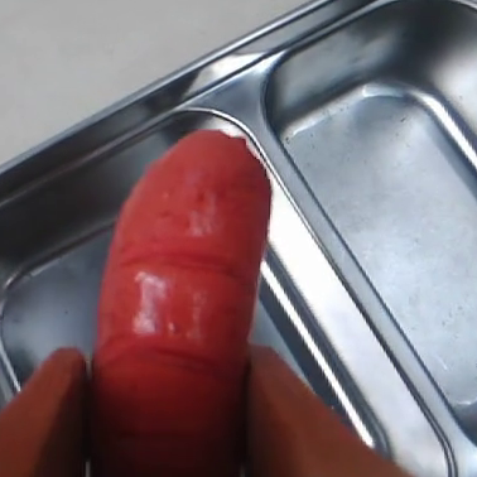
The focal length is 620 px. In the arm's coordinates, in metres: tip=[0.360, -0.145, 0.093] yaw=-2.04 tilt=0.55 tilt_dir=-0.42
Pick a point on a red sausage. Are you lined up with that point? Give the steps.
Red sausage: at (181, 275)
Where the gripper would land: (164, 397)
Offset right in the image ≈ 0.004 m
Offset up in the image ≈ 0.021 m
Image right, in the arm's axes = (cos(yaw), sin(yaw)) = (cos(-2.04), sin(-2.04)) = (-0.452, -0.892)
Image up, in the arm's axes = (-sin(yaw), cos(yaw)) = (0.892, -0.452)
Move = offset right × image right + offset up × image up = 0.004 × (-0.452, -0.892) + 0.021 × (0.892, -0.452) = (0.017, -0.013) m
Goal = tip + move = (0.360, -0.145) + (0.017, -0.013) = (0.377, -0.158) m
Distance to move = √(0.017² + (-0.013)²) = 0.021 m
Lined up (within 0.02 m)? 0.021 ≥ 0.02, so no
